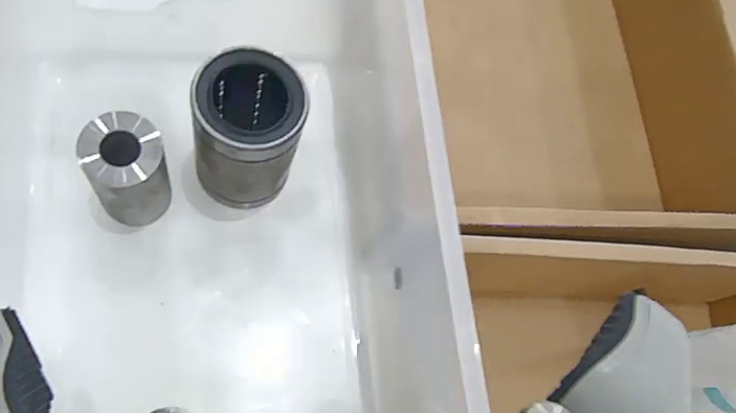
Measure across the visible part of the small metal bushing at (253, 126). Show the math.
Physical size ≈ 4.7 cm
Edges: (195, 131), (304, 123)
Size in the image = √((304 − 195)² + (131 − 123)²) = 109 px
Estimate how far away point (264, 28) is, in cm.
28.2
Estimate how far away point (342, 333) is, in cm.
27.2
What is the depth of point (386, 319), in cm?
24.7
